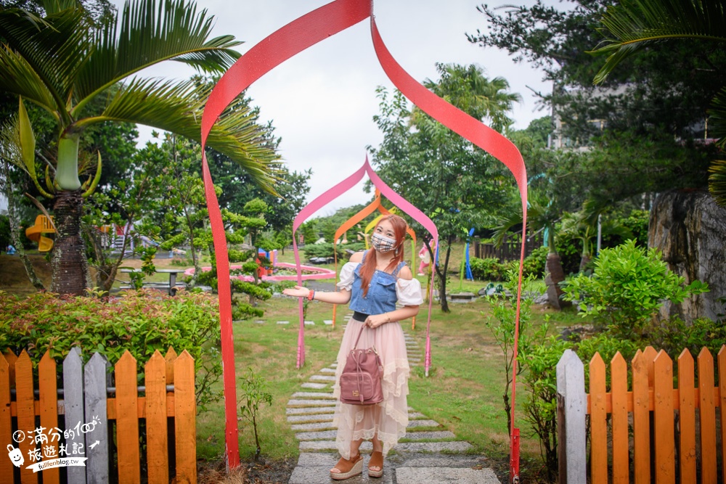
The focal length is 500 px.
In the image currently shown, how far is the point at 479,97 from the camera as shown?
59.5 ft

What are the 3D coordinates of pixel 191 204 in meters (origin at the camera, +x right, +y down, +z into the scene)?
(-2.41, -0.52, 6.98)

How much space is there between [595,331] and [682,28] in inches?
213

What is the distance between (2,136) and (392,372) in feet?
15.6

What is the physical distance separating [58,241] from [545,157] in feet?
20.2

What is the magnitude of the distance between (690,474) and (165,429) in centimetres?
289

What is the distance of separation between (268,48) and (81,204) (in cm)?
285

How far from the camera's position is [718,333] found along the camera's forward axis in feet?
10.6

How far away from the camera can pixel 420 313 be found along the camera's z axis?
11.5 metres

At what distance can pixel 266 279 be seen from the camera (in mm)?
17938

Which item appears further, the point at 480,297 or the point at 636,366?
the point at 480,297

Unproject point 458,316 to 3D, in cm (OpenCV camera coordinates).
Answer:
(208, 163, 1085)

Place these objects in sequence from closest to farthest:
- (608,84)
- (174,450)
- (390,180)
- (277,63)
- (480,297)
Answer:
(277,63)
(174,450)
(608,84)
(390,180)
(480,297)

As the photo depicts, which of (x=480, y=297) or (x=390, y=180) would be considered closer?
(x=390, y=180)

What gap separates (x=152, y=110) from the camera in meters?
4.38

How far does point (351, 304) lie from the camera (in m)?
3.33

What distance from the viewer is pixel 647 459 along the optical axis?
2732mm

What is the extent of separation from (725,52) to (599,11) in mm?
2053

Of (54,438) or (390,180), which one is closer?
(54,438)

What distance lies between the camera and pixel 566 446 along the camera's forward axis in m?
2.66

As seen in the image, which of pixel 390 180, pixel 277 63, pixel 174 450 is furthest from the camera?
pixel 390 180

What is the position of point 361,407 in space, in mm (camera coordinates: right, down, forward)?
(-12, 1053, 3170)

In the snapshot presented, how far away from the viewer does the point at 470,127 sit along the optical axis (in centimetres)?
282
